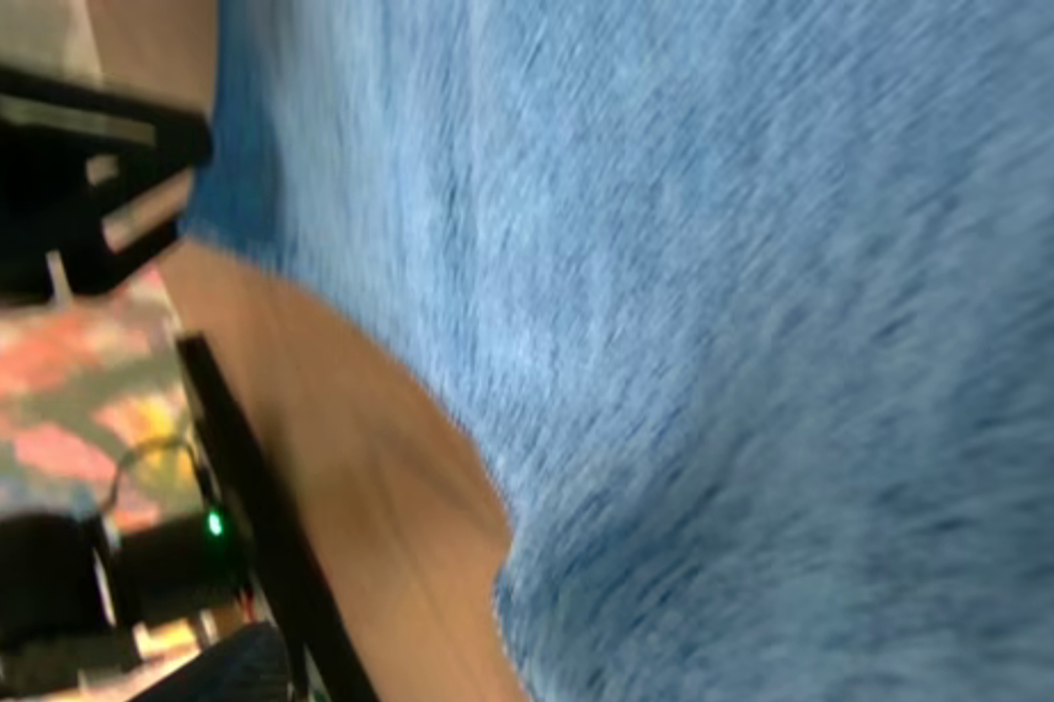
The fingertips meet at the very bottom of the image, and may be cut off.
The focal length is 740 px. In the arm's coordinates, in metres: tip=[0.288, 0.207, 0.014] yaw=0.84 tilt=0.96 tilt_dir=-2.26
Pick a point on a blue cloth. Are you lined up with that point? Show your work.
Blue cloth: at (813, 263)
Going straight down, the gripper lands at: (699, 594)
Gap right in the picture ≈ 0.008 m
Gap up in the picture ≈ 0.051 m
Picture right, in the arm's axes = (cos(yaw), sin(yaw)) = (cos(0.84), sin(0.84)) = (0.667, 0.745)
Picture up, in the arm's axes = (-sin(yaw), cos(yaw)) = (-0.745, 0.667)
Move = gap right × picture right + gap up × picture up = 0.008 × (0.667, 0.745) + 0.051 × (-0.745, 0.667) = (-0.033, 0.040) m
Target = tip + move = (0.288, 0.207) + (-0.033, 0.040) = (0.255, 0.247) m
Length of the move = √((-0.033)² + 0.040²) = 0.052 m
Lined up (within 0.02 m)? 0.052 ≥ 0.02, so no
